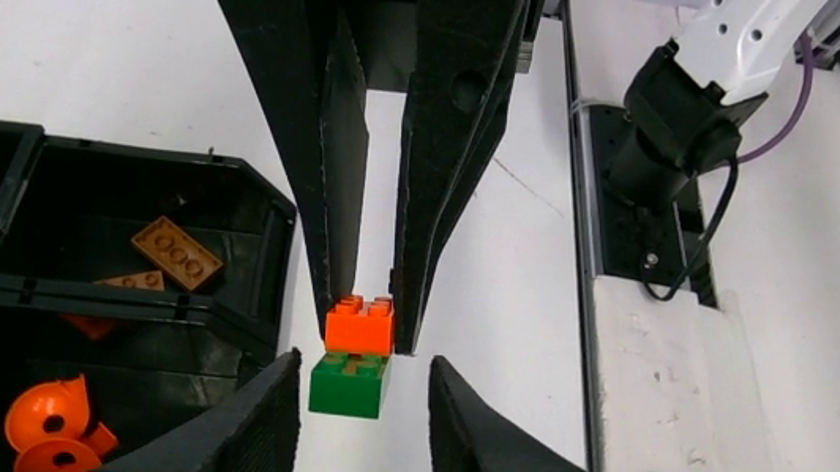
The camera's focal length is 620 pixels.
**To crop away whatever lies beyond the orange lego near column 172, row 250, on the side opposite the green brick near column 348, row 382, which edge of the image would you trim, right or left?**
Left.

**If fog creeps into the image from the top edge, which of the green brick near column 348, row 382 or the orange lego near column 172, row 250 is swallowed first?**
The orange lego.

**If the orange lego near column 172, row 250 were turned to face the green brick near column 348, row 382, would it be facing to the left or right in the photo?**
Right.

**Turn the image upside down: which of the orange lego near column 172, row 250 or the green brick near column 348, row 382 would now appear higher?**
The green brick.

